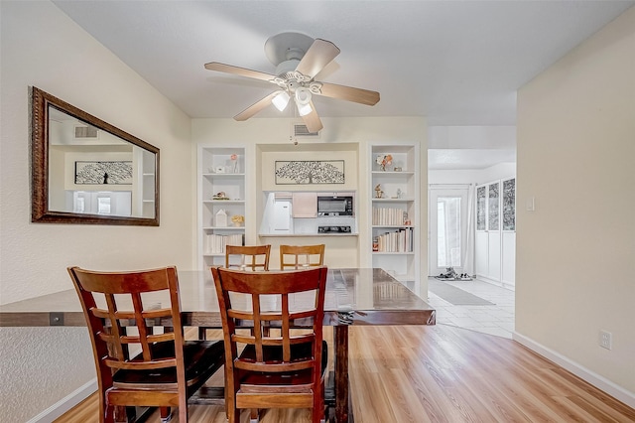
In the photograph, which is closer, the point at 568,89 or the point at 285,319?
the point at 285,319

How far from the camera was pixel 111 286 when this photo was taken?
116cm

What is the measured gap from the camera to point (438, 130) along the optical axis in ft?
14.6

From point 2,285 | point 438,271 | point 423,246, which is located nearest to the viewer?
point 2,285

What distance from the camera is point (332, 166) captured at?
13.6ft

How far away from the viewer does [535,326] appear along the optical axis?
9.26 feet

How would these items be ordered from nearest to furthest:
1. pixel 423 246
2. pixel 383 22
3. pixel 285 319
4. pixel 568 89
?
1. pixel 285 319
2. pixel 383 22
3. pixel 568 89
4. pixel 423 246

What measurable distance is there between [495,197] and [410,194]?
11.2ft

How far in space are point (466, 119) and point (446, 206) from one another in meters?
3.50

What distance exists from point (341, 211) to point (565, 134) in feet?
7.73

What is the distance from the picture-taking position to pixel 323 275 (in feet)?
3.93

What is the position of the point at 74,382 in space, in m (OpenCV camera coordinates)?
(-1.55, 1.10, 2.01)

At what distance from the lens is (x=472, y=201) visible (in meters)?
7.04

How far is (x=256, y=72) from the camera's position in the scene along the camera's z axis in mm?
1965

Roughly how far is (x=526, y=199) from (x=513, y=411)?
1.87m

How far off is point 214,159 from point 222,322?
3317 mm

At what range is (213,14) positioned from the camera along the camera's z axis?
1.93 meters

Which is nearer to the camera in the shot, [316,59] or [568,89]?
[316,59]

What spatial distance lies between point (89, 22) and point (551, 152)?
11.7 ft

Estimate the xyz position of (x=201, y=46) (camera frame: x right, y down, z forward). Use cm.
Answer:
(-84, -120, 227)

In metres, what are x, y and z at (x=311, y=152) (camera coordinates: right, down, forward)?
(-0.09, -0.78, 4.16)

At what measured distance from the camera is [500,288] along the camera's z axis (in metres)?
5.86

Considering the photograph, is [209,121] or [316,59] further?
[209,121]
